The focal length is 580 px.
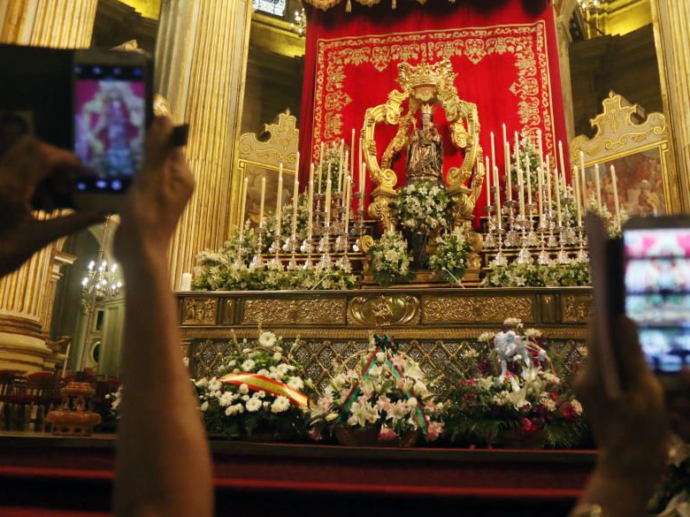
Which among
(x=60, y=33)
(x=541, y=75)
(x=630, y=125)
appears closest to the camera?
(x=60, y=33)

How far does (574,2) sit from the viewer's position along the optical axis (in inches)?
406

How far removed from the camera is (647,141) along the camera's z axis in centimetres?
912

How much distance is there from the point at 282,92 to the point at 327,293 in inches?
487

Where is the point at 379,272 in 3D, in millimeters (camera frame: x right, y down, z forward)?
(267, 109, 4493)

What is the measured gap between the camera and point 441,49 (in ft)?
26.0

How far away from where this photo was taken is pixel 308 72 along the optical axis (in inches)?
325

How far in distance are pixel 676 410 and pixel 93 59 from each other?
0.78 meters

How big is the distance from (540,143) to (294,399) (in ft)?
13.8

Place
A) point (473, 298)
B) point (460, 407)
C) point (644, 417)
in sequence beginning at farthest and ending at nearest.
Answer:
point (473, 298) → point (460, 407) → point (644, 417)

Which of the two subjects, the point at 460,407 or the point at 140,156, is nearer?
the point at 140,156

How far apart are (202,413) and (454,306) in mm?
1827

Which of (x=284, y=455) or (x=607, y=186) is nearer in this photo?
(x=284, y=455)

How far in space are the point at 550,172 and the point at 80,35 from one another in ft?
17.9

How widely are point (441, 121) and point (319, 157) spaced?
62.1 inches

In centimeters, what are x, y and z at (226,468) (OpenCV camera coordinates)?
(-49, 88, 246)

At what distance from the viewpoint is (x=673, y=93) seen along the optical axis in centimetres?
760

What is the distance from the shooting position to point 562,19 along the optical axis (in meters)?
9.87

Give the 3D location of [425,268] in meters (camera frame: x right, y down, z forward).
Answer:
(0.71, 0.08, 5.03)

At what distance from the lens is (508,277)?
4356 mm

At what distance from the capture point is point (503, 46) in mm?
7663

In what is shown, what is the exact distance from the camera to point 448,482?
2.31 meters

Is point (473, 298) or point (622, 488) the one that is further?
point (473, 298)
